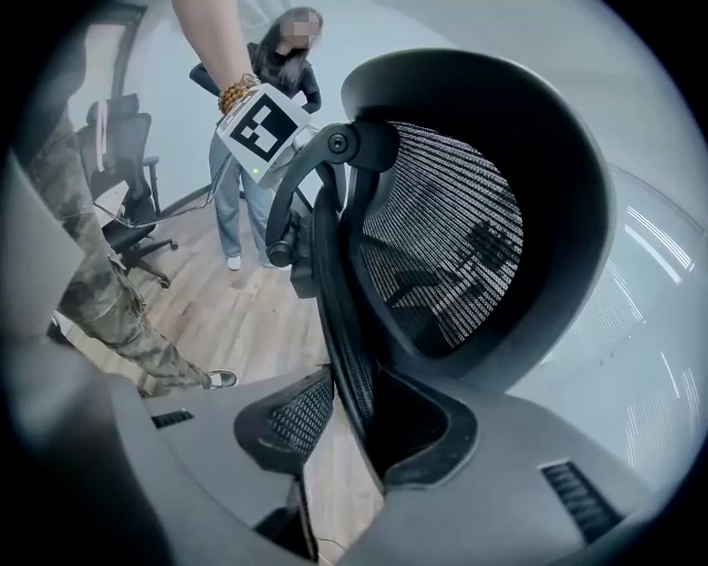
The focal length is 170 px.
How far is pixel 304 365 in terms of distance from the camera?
89.7 cm

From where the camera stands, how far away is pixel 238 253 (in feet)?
3.72

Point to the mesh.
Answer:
(444, 233)

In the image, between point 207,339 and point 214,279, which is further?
point 214,279

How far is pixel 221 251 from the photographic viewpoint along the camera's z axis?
1.17 meters

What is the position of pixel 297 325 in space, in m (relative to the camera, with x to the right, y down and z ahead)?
(-0.384, 0.294, 1.047)

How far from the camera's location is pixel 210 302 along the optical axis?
0.88 metres

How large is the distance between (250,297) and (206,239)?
79.6 centimetres

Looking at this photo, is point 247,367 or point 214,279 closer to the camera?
point 247,367

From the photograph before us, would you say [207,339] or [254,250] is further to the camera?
[254,250]

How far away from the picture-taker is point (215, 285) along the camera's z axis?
964 mm

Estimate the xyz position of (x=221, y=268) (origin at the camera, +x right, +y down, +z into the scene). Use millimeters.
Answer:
(-1017, -99, 1074)

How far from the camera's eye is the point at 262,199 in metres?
0.90

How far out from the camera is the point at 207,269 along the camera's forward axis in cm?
101.2

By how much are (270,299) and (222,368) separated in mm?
539

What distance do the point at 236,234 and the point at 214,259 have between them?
0.31 meters

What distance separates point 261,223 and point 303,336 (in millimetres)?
792

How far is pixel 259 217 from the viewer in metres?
0.96
